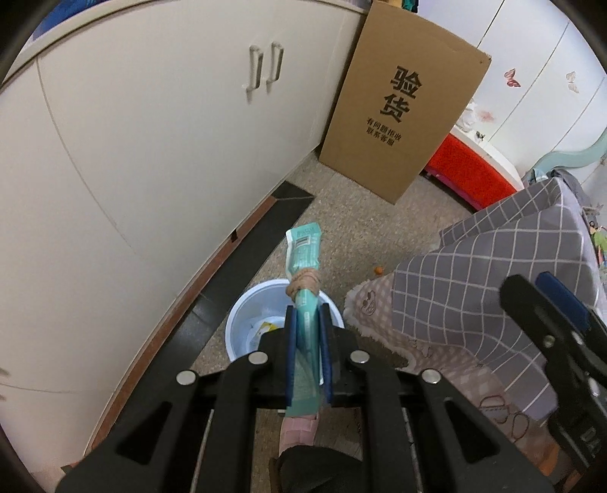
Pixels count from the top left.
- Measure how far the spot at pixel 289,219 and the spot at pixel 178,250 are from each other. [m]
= 0.482
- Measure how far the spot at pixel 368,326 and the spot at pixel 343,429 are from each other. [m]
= 0.389
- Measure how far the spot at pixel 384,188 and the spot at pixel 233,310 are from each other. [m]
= 0.870
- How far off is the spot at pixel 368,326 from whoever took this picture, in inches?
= 20.9
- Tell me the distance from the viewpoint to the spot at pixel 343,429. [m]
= 0.586
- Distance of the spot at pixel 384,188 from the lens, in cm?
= 101.4
